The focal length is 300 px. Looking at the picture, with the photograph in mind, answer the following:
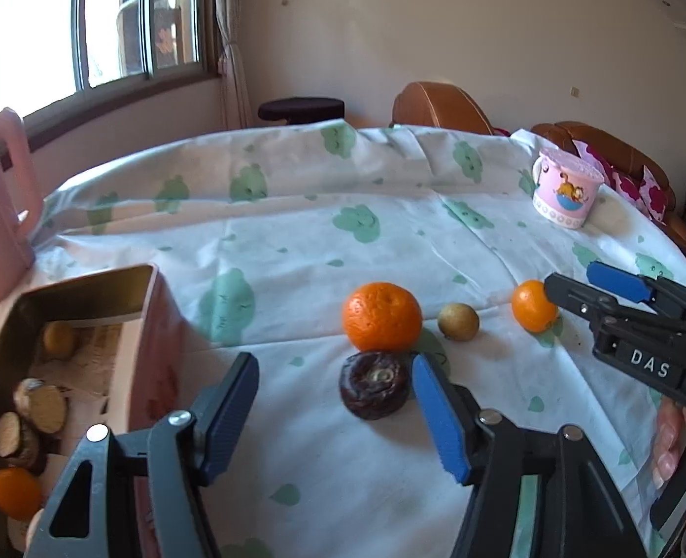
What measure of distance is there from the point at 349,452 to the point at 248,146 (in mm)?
330

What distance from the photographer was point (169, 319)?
160 mm

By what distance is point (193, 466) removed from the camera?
0.057 m

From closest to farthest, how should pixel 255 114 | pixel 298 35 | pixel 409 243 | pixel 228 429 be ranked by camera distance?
pixel 228 429, pixel 409 243, pixel 298 35, pixel 255 114

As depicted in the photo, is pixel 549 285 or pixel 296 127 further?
pixel 296 127

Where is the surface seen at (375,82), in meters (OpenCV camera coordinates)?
(0.259, -1.527, 1.975)

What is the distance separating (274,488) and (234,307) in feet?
0.406

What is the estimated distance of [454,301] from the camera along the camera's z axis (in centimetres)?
21.3

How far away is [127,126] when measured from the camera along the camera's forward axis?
1046mm

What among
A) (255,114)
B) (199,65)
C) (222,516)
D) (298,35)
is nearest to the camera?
(222,516)

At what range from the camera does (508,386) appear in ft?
0.522

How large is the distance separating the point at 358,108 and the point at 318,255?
230.4cm

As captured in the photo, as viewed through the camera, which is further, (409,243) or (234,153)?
(234,153)

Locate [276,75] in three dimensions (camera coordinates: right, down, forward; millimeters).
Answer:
(-519, -1615, 1958)

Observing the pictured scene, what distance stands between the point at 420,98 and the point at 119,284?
1.492 m

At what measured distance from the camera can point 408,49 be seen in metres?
1.772

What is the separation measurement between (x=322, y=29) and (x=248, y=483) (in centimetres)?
256.2

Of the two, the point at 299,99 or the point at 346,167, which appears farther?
the point at 299,99

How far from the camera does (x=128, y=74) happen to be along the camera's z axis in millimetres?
1012

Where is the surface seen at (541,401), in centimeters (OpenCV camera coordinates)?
(12.6, 7.7, 14.8)

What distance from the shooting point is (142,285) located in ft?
0.560

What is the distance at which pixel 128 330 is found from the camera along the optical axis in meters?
0.174

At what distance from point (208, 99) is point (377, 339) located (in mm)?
2199
